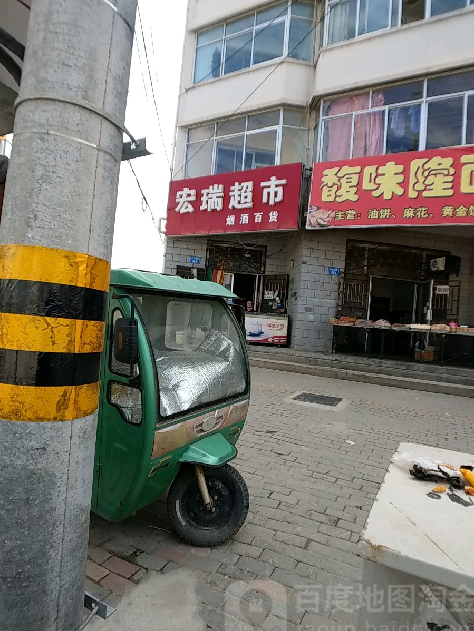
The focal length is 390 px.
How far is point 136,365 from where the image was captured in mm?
2464

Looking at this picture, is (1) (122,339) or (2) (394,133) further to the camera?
(2) (394,133)

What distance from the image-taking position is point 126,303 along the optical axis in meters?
2.54

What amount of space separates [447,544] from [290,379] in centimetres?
872

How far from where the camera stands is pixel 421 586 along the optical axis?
1.26m

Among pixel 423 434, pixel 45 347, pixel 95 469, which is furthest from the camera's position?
pixel 423 434

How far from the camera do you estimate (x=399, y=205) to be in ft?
34.5

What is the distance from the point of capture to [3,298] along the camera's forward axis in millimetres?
1369

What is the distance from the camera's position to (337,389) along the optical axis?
9011mm

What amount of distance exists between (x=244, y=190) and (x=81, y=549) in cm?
1229

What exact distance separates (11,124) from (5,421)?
2.92 m

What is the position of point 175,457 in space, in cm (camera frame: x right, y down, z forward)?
(-41, 97, 263)

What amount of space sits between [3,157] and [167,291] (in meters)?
1.24

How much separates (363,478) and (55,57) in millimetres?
4312

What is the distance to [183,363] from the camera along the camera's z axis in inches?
115

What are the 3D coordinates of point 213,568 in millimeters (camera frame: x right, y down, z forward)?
(-154, 1687, 2563)

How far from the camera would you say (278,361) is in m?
11.6

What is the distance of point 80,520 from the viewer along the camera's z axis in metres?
1.55

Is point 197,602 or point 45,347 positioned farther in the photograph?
point 197,602

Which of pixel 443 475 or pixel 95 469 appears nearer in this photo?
pixel 443 475

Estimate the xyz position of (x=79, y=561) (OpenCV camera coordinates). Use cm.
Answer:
(-63, 100, 156)

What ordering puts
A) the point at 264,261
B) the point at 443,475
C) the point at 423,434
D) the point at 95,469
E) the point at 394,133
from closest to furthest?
the point at 443,475 → the point at 95,469 → the point at 423,434 → the point at 394,133 → the point at 264,261

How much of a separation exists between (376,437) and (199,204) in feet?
33.8
